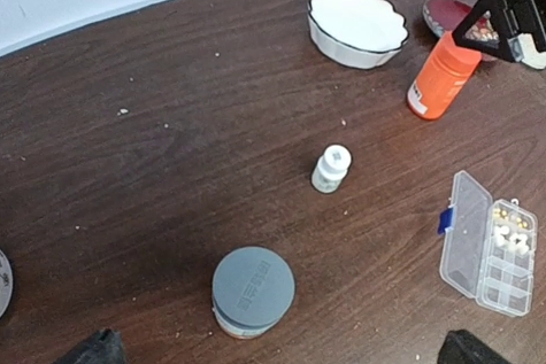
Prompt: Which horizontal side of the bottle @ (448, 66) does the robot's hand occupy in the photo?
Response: left

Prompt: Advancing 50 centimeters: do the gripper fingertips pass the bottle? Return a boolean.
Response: True

